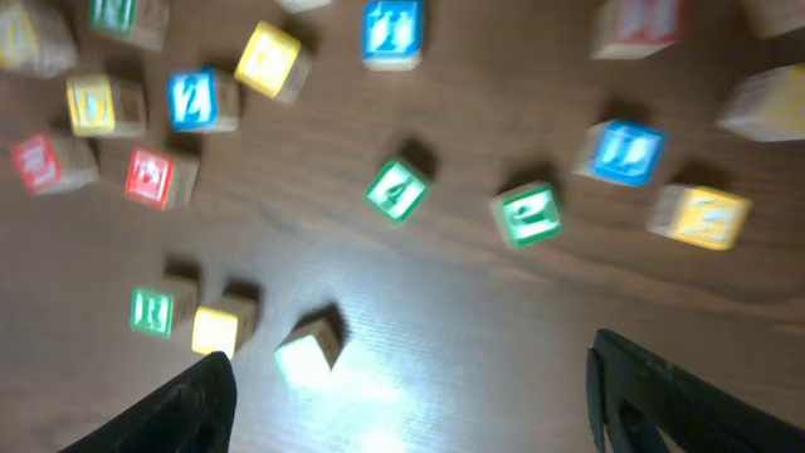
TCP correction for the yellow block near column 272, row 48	7.6cm left; 6.6cm up
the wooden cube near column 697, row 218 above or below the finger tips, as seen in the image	above
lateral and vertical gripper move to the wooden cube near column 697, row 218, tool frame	16.8cm right; 2.1cm down
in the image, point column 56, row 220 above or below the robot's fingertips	above
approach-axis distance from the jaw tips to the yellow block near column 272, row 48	18.9cm
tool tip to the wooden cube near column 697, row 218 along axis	13.9cm
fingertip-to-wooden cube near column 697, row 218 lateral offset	16.8cm right
